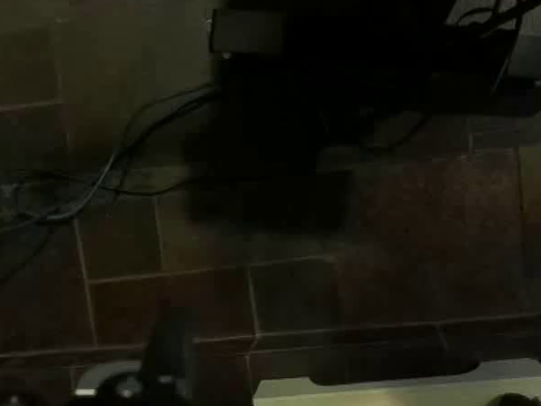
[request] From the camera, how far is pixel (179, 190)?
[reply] 1.21 m
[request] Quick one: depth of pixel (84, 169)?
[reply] 1.25 m
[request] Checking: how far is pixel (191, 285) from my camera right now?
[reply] 1.19 m
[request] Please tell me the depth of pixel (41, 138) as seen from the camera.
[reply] 1.27 m
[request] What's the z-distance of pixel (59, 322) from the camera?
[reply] 1.23 m
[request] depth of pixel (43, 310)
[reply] 1.24 m
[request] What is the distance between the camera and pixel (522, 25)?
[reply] 1.12 m
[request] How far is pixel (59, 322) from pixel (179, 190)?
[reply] 0.34 m
